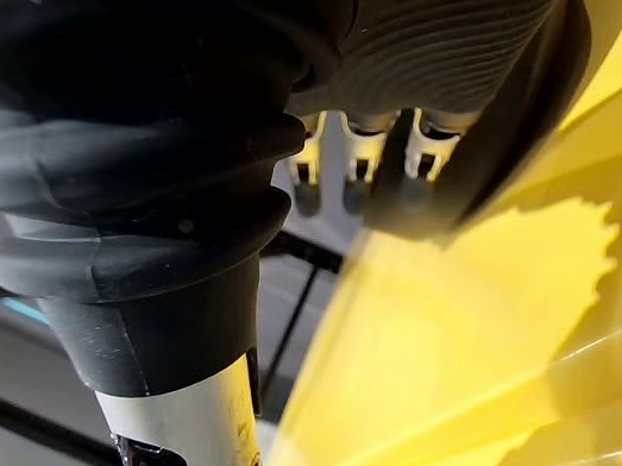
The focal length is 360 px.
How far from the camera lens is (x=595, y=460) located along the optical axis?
0.287 ft

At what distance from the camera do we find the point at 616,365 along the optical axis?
10.0 centimetres

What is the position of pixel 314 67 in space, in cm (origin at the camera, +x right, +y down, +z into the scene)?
(0.1, -2.9, 6.4)

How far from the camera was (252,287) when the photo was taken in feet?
0.237

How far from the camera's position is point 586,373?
0.348 feet

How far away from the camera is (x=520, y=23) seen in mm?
63

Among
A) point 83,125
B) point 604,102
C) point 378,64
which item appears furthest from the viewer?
point 604,102

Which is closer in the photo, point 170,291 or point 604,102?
point 170,291

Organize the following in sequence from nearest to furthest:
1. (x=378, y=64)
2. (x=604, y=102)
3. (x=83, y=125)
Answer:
(x=83, y=125)
(x=378, y=64)
(x=604, y=102)

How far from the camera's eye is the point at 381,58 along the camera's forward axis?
0.069 meters

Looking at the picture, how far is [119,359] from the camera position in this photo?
6.4cm

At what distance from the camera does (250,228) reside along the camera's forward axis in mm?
61

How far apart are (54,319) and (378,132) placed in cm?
10.3

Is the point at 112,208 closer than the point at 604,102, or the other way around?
the point at 112,208

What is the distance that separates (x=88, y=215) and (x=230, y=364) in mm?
40

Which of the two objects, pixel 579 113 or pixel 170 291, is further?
pixel 579 113

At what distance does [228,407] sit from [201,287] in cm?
3.3

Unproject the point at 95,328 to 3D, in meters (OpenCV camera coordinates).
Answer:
(-0.037, 0.017, 0.061)

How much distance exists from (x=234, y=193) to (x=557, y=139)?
14.9 cm

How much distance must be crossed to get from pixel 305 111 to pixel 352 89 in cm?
1.3

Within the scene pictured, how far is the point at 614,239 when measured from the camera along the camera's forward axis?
11.6 cm

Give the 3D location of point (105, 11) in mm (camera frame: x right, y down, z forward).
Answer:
(-23, -24, 41)

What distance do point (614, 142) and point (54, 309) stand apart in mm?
171
